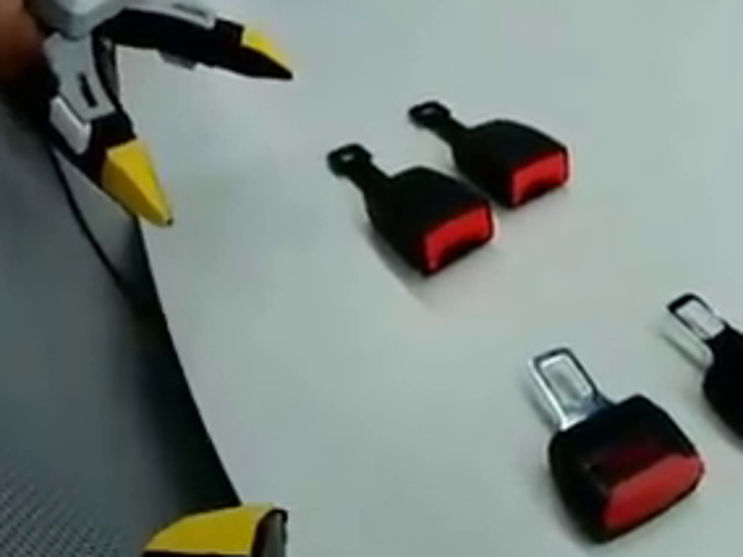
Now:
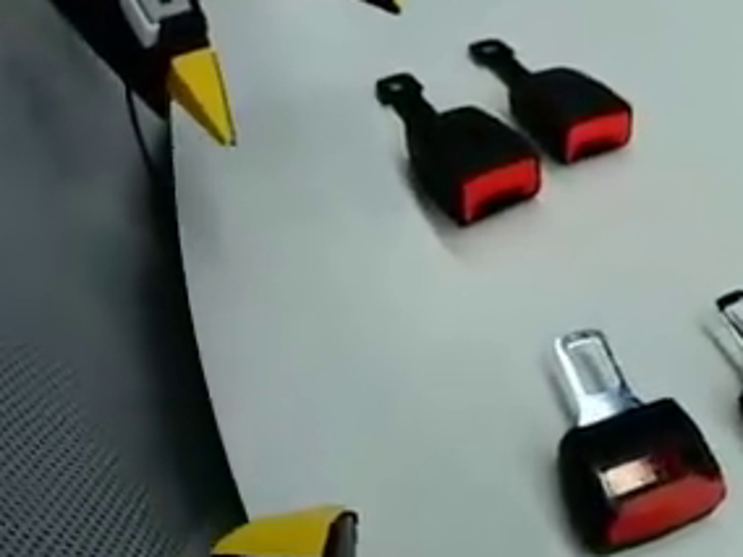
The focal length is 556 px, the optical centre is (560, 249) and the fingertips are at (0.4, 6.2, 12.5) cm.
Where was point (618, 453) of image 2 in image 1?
[602, 450]
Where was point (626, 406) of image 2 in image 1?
[600, 408]
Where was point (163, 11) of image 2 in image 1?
[92, 113]
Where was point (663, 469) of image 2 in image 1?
[645, 458]
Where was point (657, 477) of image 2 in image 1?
[642, 466]
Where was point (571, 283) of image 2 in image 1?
[535, 311]
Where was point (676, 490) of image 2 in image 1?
[659, 475]
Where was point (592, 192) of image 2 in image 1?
[542, 228]
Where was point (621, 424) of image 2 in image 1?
[599, 425]
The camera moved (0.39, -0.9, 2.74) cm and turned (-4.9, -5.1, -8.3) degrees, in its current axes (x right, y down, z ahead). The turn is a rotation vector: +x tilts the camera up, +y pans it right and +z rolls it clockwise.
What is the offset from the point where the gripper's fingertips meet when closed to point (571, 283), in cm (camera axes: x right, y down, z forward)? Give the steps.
Match in image 1: (535, 311)
Lens distortion: small
Corrected for the turn = (535, 311) rotated by (4.9, 5.1, 8.3) degrees = (579, 263)
Shift in y = 263 - 283 = -20 px
Pixels from centre = 263 - 249 = 14 px
Depth = (focal length * move down - pixels from centre * move ahead) / shift = (556 * (-0.9) - 14 * 2.74) / (-20) = (-500.4 - 38.36) / (-20) = -538.76 / (-20) = 26.9 cm
Right of the camera = (x - centre x) * depth / focal length = (571 - 560) * 26.9 / 556 = 0.5 cm
Down from the camera = (y - centre y) * depth / focal length = (283 - 249) * 26.9 / 556 = 1.6 cm
Offset = (right, down, depth) - fingertips = (0.5, 1.6, 26.9) - (0.4, 6.2, 12.5) = (0.1, -4.6, 14.4) cm
Between the fingers? no
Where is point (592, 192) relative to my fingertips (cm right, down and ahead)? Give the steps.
Match in image 1: (542, 228)
Lens distortion: too large to triangulate
Depth by eye ≈ 31.1 cm
Right of the camera = (x - centre x) * depth / focal length = (592 - 560) * 31.1 / 556 = 1.8 cm
Down from the camera = (y - centre y) * depth / focal length = (192 - 249) * 31.1 / 556 = -3.2 cm
Offset = (right, down, depth) - fingertips = (1.8, -3.2, 31.1) - (0.4, 6.2, 12.5) = (1.4, -9.4, 18.6) cm
Between the fingers? no
